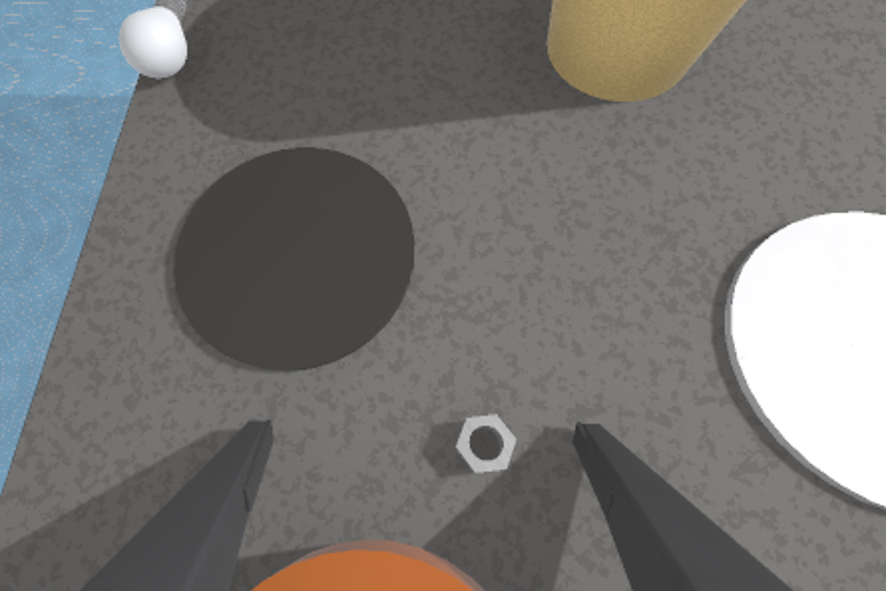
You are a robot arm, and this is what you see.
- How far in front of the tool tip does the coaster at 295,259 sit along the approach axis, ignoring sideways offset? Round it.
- 5 centimetres from the fingertips.
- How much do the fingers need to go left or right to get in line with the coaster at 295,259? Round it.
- It's 5 centimetres to the left.
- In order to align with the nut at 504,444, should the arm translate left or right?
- Confirmed: right.
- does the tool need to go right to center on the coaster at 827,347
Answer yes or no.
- Yes
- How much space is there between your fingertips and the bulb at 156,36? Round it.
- The bulb at 156,36 is 19 centimetres away.
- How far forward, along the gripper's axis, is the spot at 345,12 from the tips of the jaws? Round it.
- 14 centimetres.
